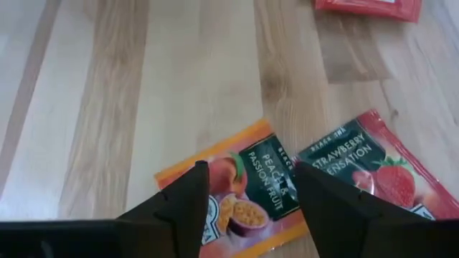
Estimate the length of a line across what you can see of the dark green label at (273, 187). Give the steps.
True size: about 4.2 cm
Endpoints: (252, 145), (287, 213)
Size in the image = sqrt((287 - 252)^2 + (213 - 145)^2) = 76 px
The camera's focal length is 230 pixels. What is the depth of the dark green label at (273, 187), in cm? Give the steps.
Distance from the camera = focal length * true size / size in the image = 230 * 4.2 / 76 = 12.7 cm
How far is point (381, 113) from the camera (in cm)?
13.9
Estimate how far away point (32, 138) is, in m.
0.167
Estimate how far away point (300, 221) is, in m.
0.123
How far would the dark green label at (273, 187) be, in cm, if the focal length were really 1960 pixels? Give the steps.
Distance from the camera = focal length * true size / size in the image = 1960 * 4.2 / 76 = 108.3 cm
